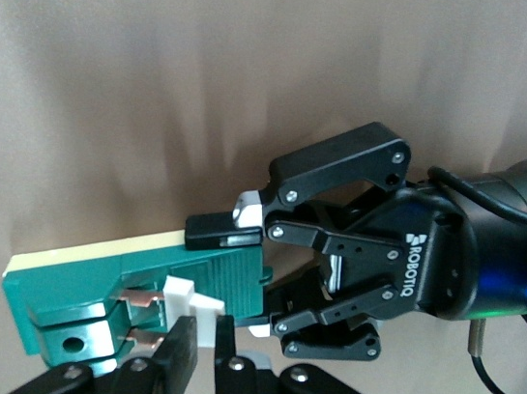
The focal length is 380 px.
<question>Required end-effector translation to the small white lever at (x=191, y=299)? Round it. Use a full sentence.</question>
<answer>In gripper coordinates, the offset from the fingertips to the small white lever at (x=191, y=299) is 0 centimeters to the left, 2 centimeters up and 1 centimeter back.</answer>
